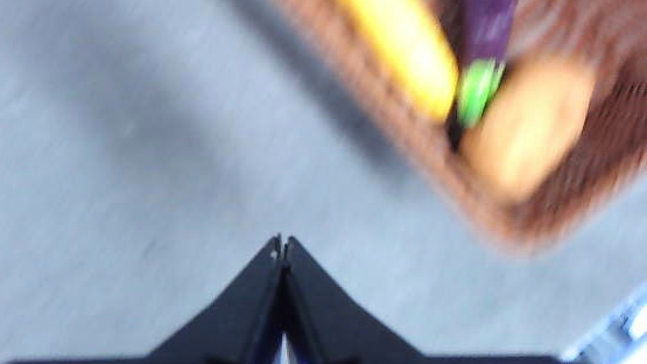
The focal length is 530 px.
What gripper opening do I need for the brown potato in cm? Use a full sentence.
The true width of the brown potato is 6.2 cm.
What's the biggest dimension of the brown potato in cm? Use a full sentence.
Measured end to end, the brown potato is approximately 10.2 cm.
How far back from the lens is the yellow corn in cm? Use a full sentence.
The yellow corn lies at roughly 37.8 cm from the camera.
Camera distance of the brown potato in cm? Use a full sentence.
The brown potato appears at a camera distance of 36.0 cm.
Can you measure the yellow corn at (422,70) to the brown potato at (528,128) in cm? Use a full sentence.
The Euclidean distance from the yellow corn at (422,70) to the brown potato at (528,128) measures 8.1 cm.
